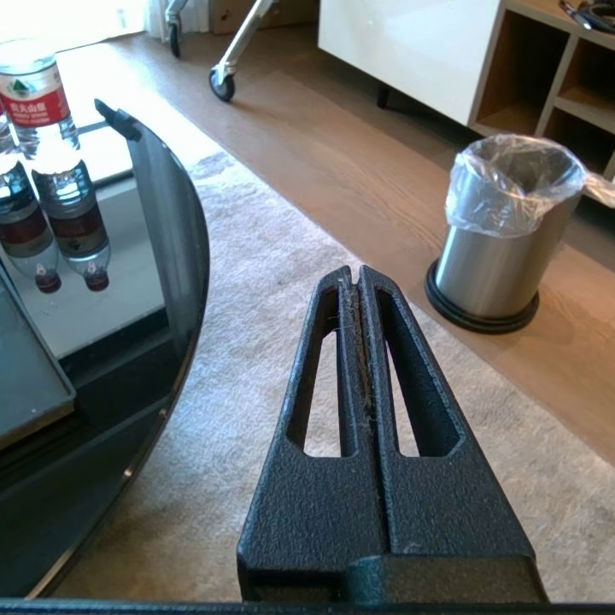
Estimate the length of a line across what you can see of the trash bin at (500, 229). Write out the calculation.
Actual size ≈ 36.9 cm
Endpoints: (433, 306), (569, 150)
Size in pixels = √((569 - 433)² + (306 - 150)²) = 207 px
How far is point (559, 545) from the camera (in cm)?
81.9
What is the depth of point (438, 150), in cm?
154.6
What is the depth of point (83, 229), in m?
0.57
